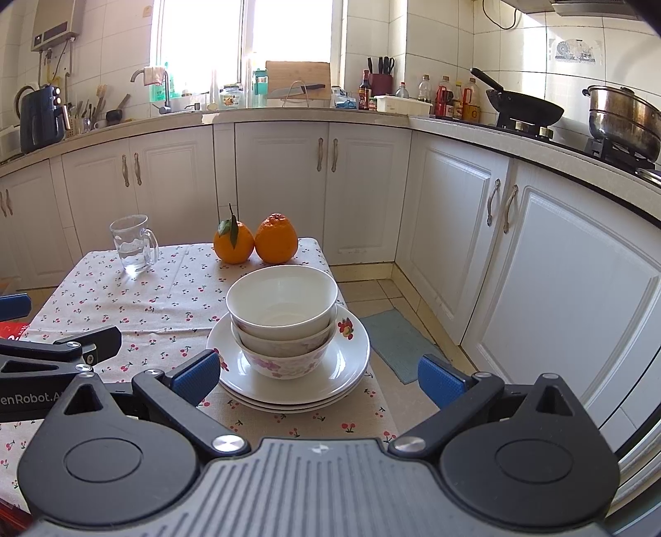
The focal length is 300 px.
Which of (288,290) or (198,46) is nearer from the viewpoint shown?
(288,290)

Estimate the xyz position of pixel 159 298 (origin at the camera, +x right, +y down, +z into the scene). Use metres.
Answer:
(-0.265, 0.024, 0.461)

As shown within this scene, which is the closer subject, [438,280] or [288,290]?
[288,290]

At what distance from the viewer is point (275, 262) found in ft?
1.867

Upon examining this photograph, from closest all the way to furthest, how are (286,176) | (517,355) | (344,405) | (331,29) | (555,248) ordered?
1. (344,405)
2. (555,248)
3. (517,355)
4. (286,176)
5. (331,29)

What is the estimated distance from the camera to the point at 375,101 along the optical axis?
1.369 metres

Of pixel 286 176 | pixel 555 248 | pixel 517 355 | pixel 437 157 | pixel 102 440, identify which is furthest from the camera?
pixel 286 176

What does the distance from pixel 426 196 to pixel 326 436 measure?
1108mm

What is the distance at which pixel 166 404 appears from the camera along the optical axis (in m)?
0.067

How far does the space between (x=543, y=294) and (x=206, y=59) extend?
6.181ft

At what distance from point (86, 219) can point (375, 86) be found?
1.601 m

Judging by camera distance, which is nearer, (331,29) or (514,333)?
(514,333)

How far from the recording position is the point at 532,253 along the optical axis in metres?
0.655

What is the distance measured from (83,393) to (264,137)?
4.019 ft

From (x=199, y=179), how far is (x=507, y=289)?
3.903 feet

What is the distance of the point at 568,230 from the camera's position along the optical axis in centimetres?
52.5

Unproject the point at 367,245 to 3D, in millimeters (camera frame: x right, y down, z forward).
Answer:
(230, -184, 1466)

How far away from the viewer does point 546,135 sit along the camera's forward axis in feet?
1.973

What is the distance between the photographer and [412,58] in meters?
1.204

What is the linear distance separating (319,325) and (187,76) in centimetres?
175.1

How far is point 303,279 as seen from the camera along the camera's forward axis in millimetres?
326

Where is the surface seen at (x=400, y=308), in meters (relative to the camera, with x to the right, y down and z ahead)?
(0.370, 0.114, 1.377)

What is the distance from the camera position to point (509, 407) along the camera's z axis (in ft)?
0.248
